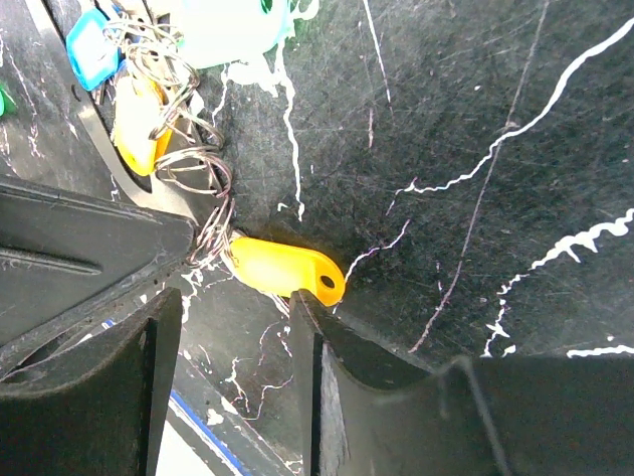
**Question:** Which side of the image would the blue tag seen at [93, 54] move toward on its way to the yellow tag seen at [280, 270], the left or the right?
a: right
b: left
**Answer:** a

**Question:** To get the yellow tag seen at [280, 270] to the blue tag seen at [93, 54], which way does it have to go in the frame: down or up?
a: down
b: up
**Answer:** b

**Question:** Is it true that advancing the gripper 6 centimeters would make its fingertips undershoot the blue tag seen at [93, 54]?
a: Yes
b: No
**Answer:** a

